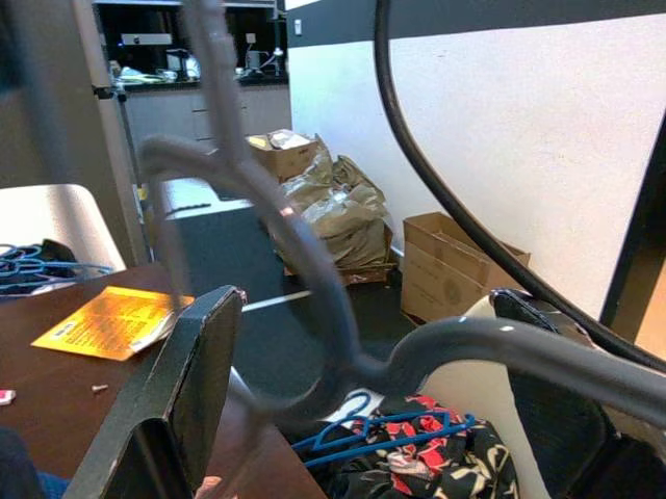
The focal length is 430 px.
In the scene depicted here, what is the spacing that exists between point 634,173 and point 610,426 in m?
1.136

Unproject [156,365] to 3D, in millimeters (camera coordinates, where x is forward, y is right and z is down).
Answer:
(74, -30, 20)

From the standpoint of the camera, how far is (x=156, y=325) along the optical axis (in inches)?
18.60

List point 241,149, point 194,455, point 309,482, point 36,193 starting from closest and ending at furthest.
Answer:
point 194,455 < point 241,149 < point 309,482 < point 36,193

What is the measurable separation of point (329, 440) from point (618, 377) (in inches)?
22.03

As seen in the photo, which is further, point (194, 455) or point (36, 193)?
point (36, 193)

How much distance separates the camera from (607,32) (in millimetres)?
951

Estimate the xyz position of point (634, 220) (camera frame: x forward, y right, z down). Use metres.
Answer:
(1.007, 0.724, -0.072)

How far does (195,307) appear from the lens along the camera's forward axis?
0.296 ft

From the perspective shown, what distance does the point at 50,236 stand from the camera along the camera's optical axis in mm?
840

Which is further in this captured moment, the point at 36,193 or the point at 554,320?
the point at 36,193

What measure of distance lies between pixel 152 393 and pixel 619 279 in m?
1.250

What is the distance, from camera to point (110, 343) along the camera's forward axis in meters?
0.454

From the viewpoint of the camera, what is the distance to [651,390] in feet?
0.223

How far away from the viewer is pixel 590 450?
7.0 cm

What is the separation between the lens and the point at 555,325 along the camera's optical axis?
84 millimetres

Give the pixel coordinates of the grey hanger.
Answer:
(311, 281)
